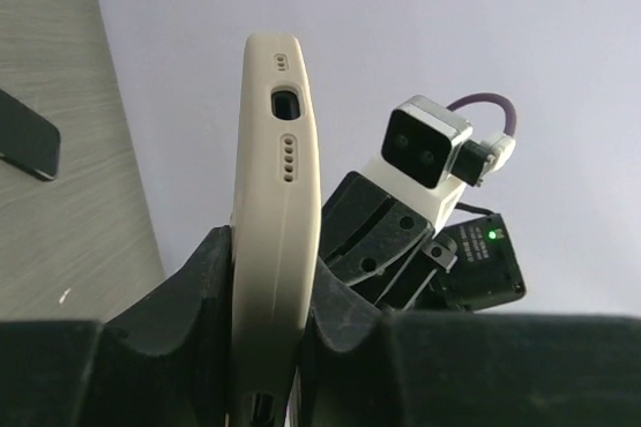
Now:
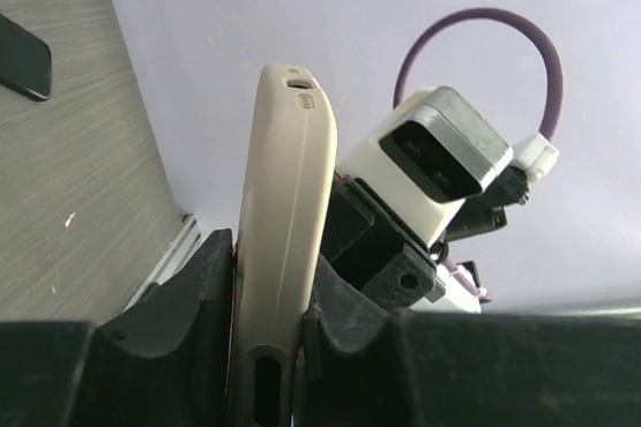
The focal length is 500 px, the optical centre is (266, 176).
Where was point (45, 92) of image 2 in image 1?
[52, 173]
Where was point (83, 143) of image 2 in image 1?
[83, 221]
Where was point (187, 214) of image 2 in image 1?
hidden
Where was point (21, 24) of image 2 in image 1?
[35, 110]
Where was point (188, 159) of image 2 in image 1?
[181, 239]
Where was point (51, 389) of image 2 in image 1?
on the gripper
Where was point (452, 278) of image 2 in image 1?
hidden
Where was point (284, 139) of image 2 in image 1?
moved
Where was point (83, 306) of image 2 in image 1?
hidden
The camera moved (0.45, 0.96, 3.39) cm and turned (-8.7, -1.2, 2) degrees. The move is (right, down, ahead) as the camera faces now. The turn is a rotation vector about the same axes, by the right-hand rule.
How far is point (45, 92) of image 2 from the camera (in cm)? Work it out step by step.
Match in image 1: (52, 173)
Lens distortion: small
Without the rotation = (52, 173) rotated by (8.7, 1.2, -2) degrees = (61, 104)
Parallax in x = 61 − 45 = 16 px
Pixels from centre = 61 − 266 = -205 px
Depth = (focal length × move right − pixels from centre × move ahead) ÷ parallax = (500 × 0.45 − (-205) × 3.39) ÷ 16 = (225 − (-694.95)) ÷ 16 = 919.95 ÷ 16 = 57.5 cm
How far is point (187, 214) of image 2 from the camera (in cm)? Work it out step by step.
Match in image 1: hidden, so can't triangulate
Depth ≈ 95.5 cm
